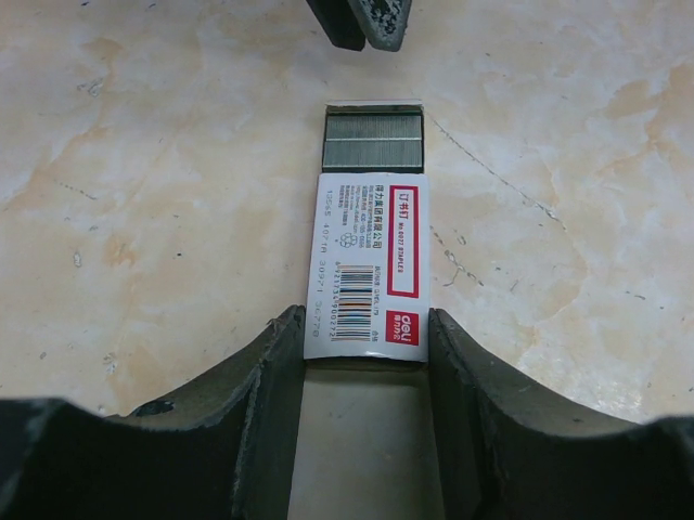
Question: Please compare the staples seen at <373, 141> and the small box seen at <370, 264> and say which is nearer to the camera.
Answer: the small box

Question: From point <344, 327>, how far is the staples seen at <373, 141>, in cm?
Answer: approx. 6.7cm

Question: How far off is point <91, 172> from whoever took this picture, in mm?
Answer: approx. 171mm

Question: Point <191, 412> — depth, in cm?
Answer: approx. 7.2cm

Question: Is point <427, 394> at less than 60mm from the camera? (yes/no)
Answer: no

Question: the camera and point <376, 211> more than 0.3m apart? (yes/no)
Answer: no

